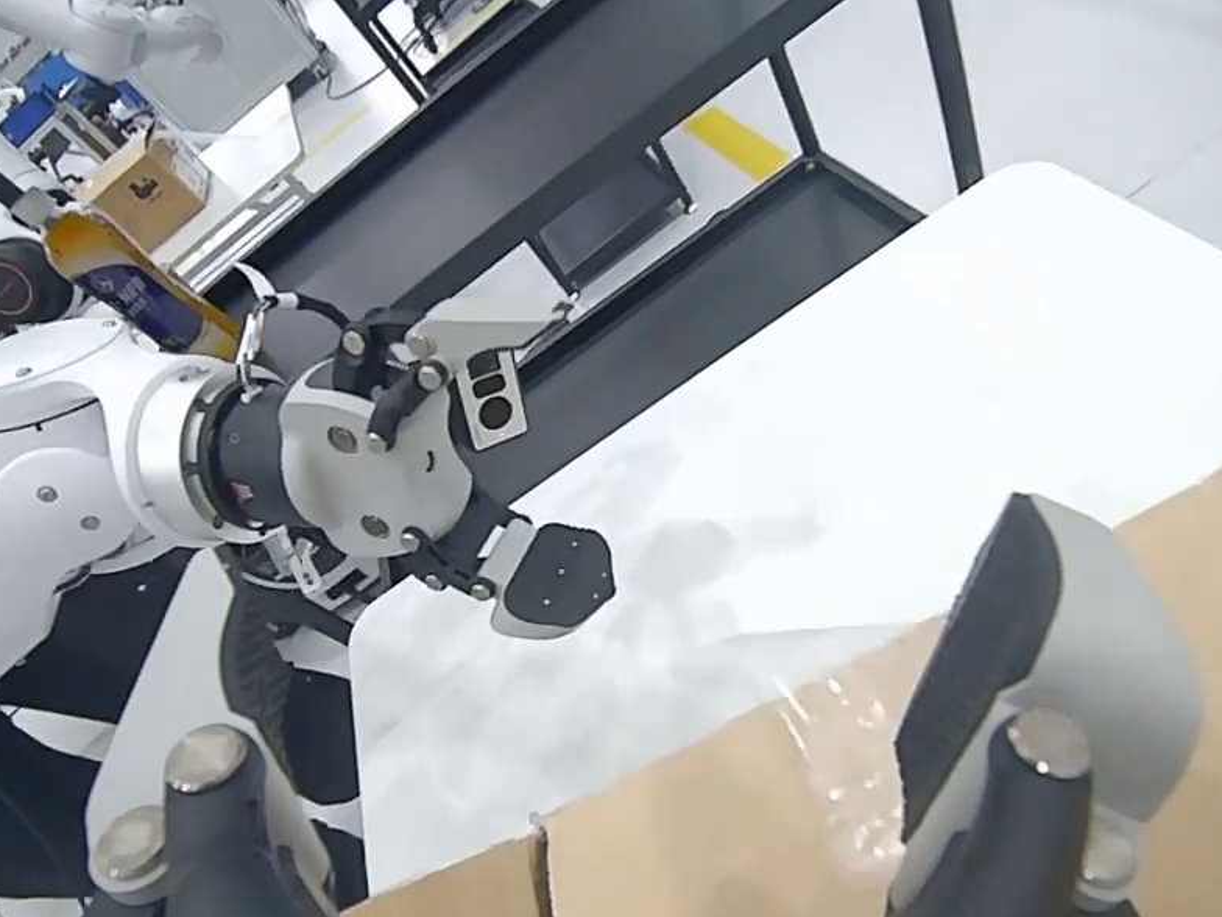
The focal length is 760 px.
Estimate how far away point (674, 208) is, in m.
1.466
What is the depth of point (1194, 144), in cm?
113.1
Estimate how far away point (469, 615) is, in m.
0.506
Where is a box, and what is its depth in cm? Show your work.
Location: (147, 183)
Edge pixels: (111, 156), (191, 219)
Size in pixels = √((191 - 111)² + (219 - 156)²) = 102 px
Real size ≈ 17.6 cm
Depth = focal length · real size / size in pixels = 760 · 17.6 / 102 = 131.1 cm
